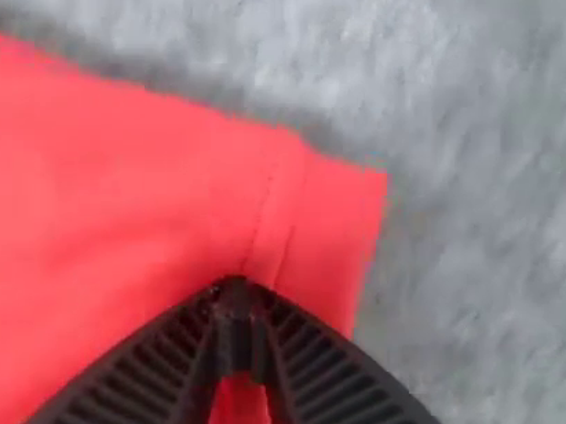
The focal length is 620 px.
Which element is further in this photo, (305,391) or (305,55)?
(305,55)

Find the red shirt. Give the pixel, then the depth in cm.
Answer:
(44, 252), 11.9 cm

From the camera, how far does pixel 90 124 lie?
0.388ft

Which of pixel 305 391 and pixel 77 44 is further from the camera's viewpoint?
pixel 77 44

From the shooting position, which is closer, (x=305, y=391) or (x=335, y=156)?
(x=305, y=391)

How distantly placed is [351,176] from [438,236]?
2.7 centimetres

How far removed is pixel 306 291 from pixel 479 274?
4.3 centimetres

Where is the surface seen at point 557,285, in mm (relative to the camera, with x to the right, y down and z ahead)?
(65, 17, 147)

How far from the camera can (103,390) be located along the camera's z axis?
0.10m

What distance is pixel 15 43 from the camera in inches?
4.63

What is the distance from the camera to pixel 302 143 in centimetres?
12.6

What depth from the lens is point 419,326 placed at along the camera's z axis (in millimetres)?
141

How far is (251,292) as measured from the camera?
123 millimetres

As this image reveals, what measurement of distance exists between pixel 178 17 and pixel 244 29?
14 millimetres

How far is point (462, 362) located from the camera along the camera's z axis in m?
0.14

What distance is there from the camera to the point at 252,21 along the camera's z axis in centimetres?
12.8

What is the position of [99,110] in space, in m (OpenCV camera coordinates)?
(-0.035, -0.019, 0.119)

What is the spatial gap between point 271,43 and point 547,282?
0.09 m
